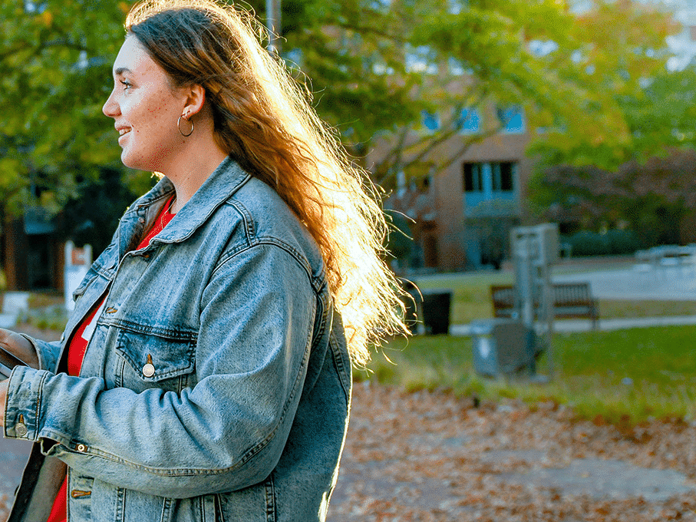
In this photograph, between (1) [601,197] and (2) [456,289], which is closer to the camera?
(2) [456,289]

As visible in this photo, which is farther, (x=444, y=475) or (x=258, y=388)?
(x=444, y=475)

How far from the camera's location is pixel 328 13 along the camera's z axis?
36.5 ft

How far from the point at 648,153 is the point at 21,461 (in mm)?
40540

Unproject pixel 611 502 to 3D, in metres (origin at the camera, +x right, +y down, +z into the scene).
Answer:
(1.76, 1.63, 6.96)

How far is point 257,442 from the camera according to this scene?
1702 millimetres

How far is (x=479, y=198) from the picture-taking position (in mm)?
51387

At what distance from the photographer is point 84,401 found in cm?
175

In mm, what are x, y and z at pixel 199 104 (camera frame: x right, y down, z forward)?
(-294, -308, 1975)

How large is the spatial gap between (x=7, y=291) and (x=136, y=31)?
36669mm

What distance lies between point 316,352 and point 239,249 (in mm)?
286

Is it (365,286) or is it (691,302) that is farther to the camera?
(691,302)

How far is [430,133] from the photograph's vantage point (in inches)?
903

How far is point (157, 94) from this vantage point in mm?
1947

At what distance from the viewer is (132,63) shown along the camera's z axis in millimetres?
1947

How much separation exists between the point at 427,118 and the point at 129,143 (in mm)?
21891

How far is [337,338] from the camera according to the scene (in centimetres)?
202

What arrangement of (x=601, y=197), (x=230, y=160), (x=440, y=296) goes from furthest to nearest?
(x=601, y=197)
(x=440, y=296)
(x=230, y=160)

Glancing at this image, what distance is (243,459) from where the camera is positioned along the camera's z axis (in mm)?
1697

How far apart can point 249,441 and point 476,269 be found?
46.7 m

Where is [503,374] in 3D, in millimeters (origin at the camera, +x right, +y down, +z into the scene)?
(1865, 1381, 12399)

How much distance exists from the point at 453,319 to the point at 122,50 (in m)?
20.8

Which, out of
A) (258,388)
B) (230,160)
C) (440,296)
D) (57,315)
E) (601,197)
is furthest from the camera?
(601,197)
